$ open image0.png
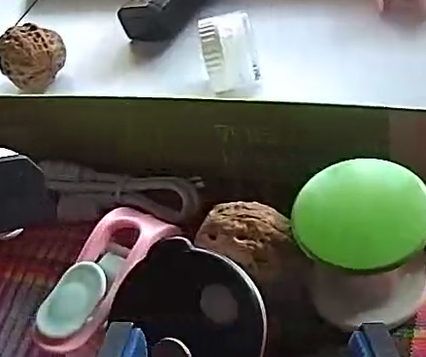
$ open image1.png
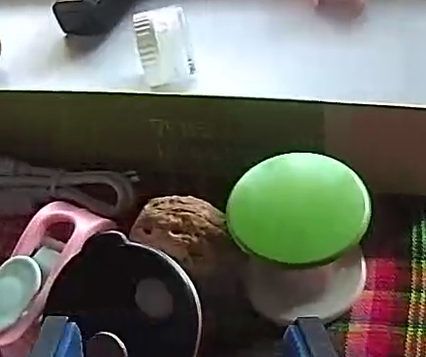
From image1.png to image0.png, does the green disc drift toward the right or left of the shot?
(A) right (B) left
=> A
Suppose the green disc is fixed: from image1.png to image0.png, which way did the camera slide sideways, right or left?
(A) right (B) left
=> B
